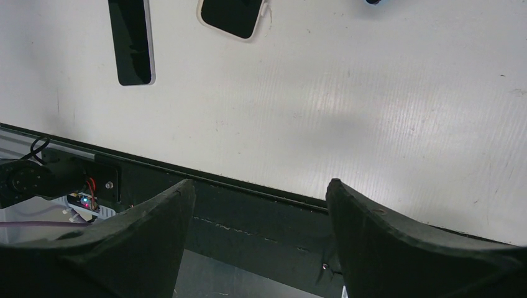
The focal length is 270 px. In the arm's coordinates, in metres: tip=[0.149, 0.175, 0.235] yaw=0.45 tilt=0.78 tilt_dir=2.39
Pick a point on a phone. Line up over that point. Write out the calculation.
Phone: at (231, 15)
Spot straight below the gripper: (319, 139)
Error right in the picture ≈ -0.100 m
Error up in the picture ≈ 0.149 m
Picture right, in the arm's axes = (cos(yaw), sin(yaw)) = (cos(0.45), sin(0.45)) = (0.900, 0.435)
Picture up, in the arm's axes = (-sin(yaw), cos(yaw)) = (-0.435, 0.900)
Move = error right × picture right + error up × picture up = -0.100 × (0.900, 0.435) + 0.149 × (-0.435, 0.900) = (-0.155, 0.091) m
Target = tip + move = (0.149, 0.175) + (-0.155, 0.091) = (-0.006, 0.266) m
Length of the move = √((-0.155)² + 0.091²) = 0.180 m
Lined up before moving (within 0.02 m)? 0.180 ≥ 0.02, so no
